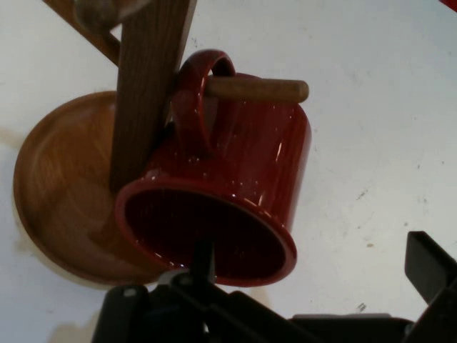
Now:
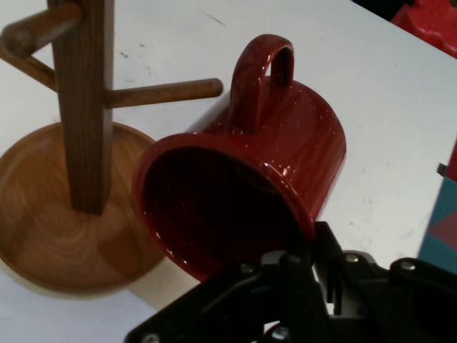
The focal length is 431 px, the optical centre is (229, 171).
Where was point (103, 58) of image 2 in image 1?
[179, 38]
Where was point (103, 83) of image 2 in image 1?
[175, 66]
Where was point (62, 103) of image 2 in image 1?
[122, 80]
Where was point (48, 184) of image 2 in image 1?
[84, 157]
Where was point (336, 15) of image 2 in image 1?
out of view
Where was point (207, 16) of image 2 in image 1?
out of view
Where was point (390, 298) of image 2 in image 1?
on the gripper
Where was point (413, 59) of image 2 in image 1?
out of view
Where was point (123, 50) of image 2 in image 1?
hidden
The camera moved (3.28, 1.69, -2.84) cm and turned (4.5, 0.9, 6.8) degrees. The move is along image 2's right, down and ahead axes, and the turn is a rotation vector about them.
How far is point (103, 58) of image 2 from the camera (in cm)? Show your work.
Match in image 1: (179, 38)
Lens distortion: small
Without the rotation = (179, 38) rotated by (-4.5, -0.9, -6.8) degrees = (160, 81)
Disparity in x = 160 − 103 = 57 px
Pixels from centre = 160 − 229 = -69 px
Depth = (focal length × move right − pixels from centre × move ahead) / disparity = (431 × 3.28 − (-69) × (-2.84)) / 57 = (1413.68 − 195.96) / 57 = 1217.72 / 57 = 21.4 cm
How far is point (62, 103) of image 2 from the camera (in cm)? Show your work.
Match in image 1: (122, 80)
Lens distortion: small
Without the rotation = (122, 80) rotated by (-4.5, -0.9, -6.8) degrees = (108, 128)
Disparity in x = 108 − 62 = 46 px
Pixels from centre = 108 − 229 = -121 px
Depth = (focal length × move right − pixels from centre × move ahead) / disparity = (431 × 3.28 − (-121) × (-2.84)) / 46 = (1413.68 − 343.64) / 46 = 1070.04 / 46 = 23.3 cm
